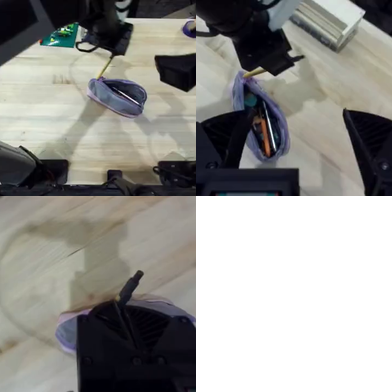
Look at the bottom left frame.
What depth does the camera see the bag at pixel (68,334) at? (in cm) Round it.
approximately 32 cm
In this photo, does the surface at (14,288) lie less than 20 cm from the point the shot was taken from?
nope
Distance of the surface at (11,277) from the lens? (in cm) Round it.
approximately 34 cm
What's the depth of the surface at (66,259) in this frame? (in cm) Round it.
approximately 35 cm
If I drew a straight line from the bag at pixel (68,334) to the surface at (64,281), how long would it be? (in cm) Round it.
approximately 10 cm
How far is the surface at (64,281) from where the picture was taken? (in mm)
approximately 356 mm
